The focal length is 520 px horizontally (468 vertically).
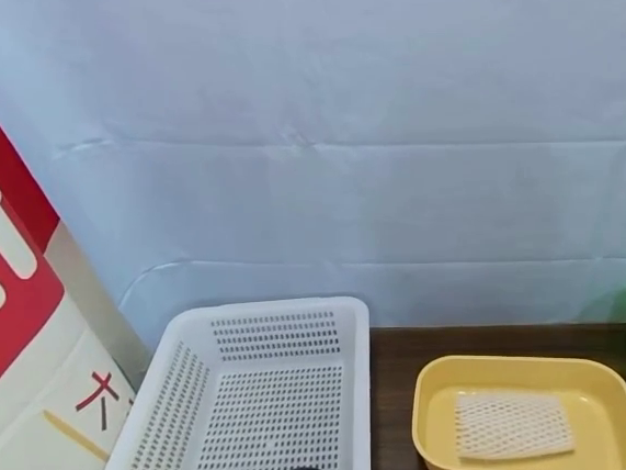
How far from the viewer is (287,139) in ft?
1.902

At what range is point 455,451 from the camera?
0.585 metres

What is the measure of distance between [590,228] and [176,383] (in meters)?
0.568

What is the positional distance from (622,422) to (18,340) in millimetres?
638

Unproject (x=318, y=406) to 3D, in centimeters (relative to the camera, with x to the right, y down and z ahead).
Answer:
(0.9, 25.5, 69.9)

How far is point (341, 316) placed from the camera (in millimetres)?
724

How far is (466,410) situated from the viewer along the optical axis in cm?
59.8

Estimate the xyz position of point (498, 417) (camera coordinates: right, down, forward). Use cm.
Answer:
(21.8, 23.9, 58.3)

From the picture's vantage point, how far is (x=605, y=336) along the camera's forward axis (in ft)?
2.244

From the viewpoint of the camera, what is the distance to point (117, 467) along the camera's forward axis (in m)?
0.571

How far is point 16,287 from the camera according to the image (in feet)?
1.777

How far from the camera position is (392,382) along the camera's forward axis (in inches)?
27.24

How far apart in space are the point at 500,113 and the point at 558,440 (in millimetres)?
413

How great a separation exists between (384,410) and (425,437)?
0.074 meters

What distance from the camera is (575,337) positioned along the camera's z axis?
69.3 cm

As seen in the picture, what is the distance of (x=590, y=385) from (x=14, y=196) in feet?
2.185

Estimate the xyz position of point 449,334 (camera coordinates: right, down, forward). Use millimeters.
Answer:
(197, 159, 730)

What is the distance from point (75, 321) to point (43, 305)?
0.060 metres
